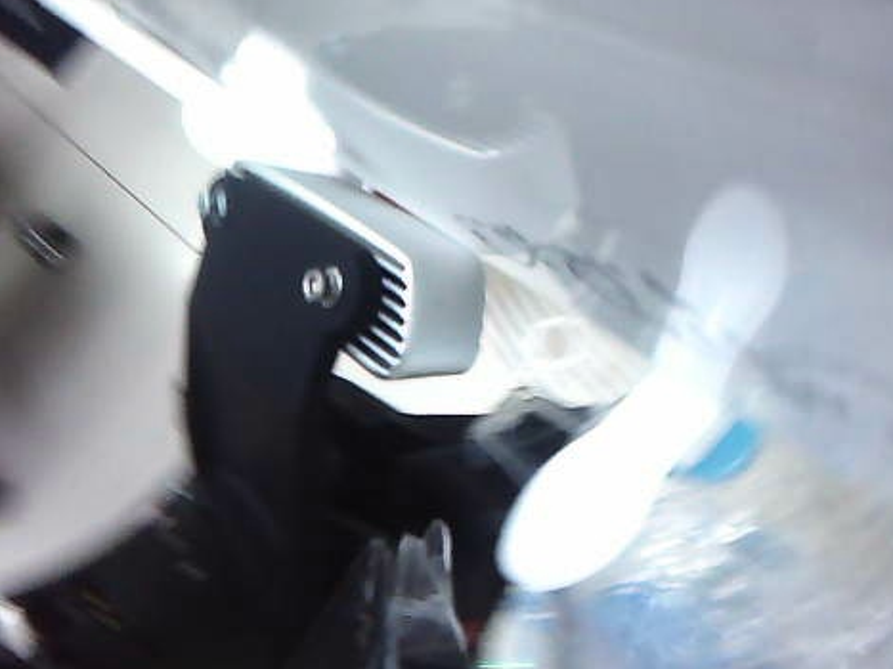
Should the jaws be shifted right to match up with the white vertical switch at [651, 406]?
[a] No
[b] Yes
b
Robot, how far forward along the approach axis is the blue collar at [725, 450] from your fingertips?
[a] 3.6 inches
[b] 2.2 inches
b
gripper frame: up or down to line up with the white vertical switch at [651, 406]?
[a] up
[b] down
b
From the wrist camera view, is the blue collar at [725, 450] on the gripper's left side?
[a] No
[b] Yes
a
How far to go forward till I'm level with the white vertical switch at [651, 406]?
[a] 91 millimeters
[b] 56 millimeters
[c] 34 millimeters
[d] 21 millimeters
b
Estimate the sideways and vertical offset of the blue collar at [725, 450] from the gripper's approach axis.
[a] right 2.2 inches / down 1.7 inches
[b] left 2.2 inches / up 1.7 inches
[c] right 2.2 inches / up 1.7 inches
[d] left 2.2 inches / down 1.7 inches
a
